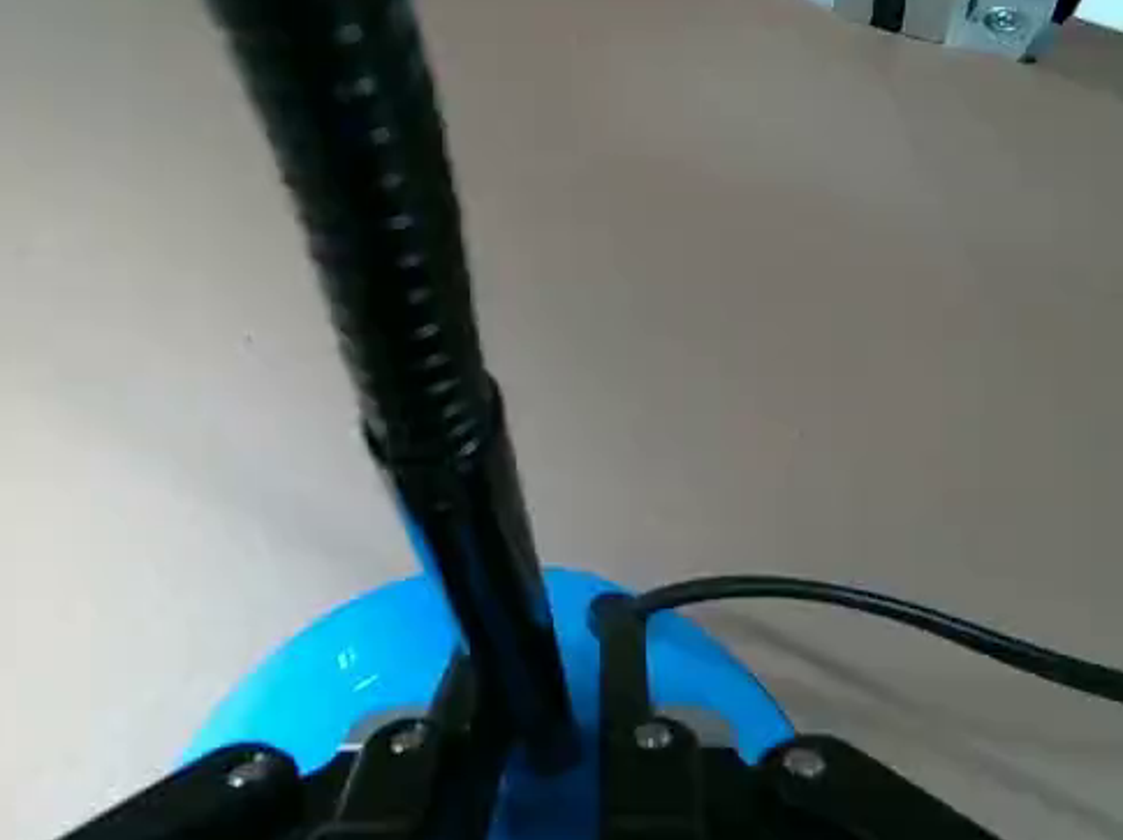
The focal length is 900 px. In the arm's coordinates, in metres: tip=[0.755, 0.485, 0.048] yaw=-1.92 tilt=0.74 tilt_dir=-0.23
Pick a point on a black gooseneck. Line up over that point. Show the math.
Black gooseneck: pixel (367, 204)
Going straight down, the gripper lands at: (562, 657)
Gap right in the picture ≈ 0.006 m (measured in the arm's xy plane; from this camera angle, the point appears left of the landing spot)
Gap up in the picture ≈ -0.003 m
Picture right, in the arm's axes = (cos(yaw), sin(yaw)) = (cos(-1.92), sin(-1.92)) = (-0.342, -0.940)
Picture up, in the arm's axes = (-sin(yaw), cos(yaw)) = (0.940, -0.342)
Move = gap right × picture right + gap up × picture up = 0.006 × (-0.342, -0.940) + (-0.003) × (0.940, -0.342) = (-0.005, -0.005) m
Target = tip + move = (0.755, 0.485) + (-0.005, -0.005) = (0.750, 0.480) m
Distance to move = √((-0.005)² + (-0.005)²) = 0.007 m
Lined up to begin with (within 0.02 m)? 0.007 < 0.02, so yes
